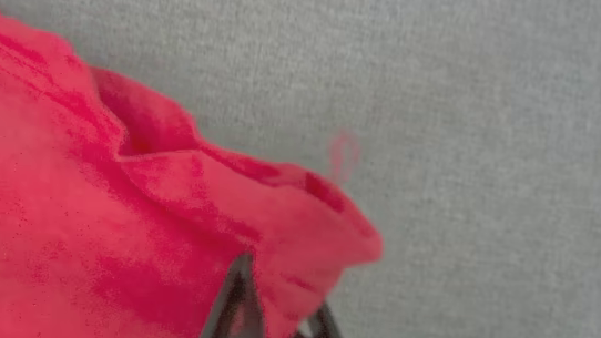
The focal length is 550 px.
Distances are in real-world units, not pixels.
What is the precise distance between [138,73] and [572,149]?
17.7 centimetres

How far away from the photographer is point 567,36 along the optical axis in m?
0.241

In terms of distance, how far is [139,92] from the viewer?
0.193m

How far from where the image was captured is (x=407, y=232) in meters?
0.212

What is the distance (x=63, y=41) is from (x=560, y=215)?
0.201 meters

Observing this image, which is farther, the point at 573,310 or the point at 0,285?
the point at 573,310

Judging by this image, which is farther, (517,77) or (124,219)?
(517,77)

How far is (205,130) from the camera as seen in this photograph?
201 millimetres

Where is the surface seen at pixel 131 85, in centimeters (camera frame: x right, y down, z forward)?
(-6.0, -3.0, 19.3)

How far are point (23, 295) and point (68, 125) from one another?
6.3cm

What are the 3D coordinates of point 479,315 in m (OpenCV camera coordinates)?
(0.071, 0.058, 0.214)

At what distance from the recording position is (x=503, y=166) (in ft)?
0.739

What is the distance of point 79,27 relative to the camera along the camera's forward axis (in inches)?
7.87

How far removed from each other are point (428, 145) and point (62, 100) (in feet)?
0.454

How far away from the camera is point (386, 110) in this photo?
218 millimetres

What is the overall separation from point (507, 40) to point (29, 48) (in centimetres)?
18.4

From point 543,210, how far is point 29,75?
0.205m

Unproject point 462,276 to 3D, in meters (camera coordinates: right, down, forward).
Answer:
(0.064, 0.042, 0.215)

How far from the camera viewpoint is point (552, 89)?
0.235 m

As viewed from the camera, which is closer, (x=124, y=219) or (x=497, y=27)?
(x=124, y=219)

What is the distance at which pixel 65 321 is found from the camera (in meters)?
0.184
